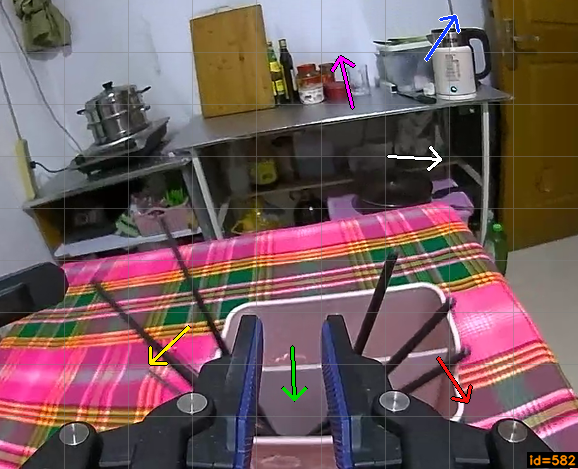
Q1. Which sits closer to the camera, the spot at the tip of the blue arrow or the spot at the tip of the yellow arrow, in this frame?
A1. spot at the tip of the yellow arrow

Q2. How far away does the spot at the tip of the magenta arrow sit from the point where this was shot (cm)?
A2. 150

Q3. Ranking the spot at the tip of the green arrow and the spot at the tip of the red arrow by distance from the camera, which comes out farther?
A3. spot at the tip of the red arrow

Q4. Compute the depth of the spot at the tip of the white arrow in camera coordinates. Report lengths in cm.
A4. 154

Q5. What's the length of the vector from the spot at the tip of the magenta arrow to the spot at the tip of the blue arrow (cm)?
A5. 56

